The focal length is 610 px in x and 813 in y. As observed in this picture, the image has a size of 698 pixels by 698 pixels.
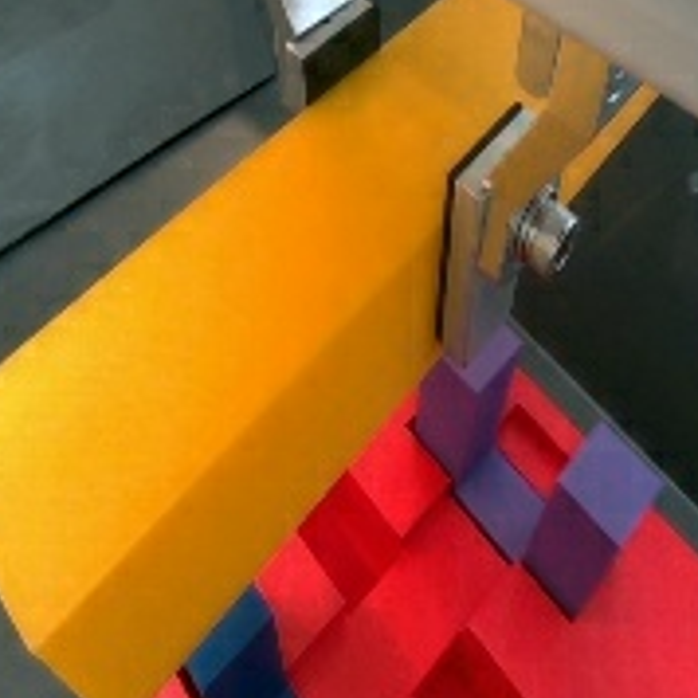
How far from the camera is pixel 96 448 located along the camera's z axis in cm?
9.2

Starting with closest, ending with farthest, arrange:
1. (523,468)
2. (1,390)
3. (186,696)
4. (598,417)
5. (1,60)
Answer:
(1,390) → (186,696) → (523,468) → (598,417) → (1,60)

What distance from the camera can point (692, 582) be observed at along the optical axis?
0.267 m

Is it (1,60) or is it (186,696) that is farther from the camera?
(1,60)

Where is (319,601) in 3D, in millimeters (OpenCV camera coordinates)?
(-13, 83, 265)

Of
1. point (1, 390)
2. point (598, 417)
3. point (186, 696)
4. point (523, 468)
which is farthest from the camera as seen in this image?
point (598, 417)

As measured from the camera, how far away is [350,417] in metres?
0.118

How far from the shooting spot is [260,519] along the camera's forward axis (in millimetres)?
108

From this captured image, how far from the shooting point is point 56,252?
43.4 cm

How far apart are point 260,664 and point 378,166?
157 mm

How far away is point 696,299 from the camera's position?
308mm

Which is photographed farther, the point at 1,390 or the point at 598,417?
the point at 598,417

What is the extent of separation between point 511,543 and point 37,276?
1.107 ft

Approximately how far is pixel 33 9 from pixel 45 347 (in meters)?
0.416

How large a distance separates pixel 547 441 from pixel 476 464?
0.037 metres

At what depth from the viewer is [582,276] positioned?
0.357m

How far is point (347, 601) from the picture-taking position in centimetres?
28.7

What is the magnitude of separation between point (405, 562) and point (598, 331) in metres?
0.166

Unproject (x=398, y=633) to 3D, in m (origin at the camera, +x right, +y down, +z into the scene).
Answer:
(0.022, 0.095, 0.268)

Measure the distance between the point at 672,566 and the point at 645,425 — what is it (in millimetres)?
96

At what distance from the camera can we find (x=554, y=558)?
252 mm

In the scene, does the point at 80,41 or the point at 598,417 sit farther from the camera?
the point at 80,41

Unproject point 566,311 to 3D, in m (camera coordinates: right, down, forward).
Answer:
(0.134, -0.017, 0.372)
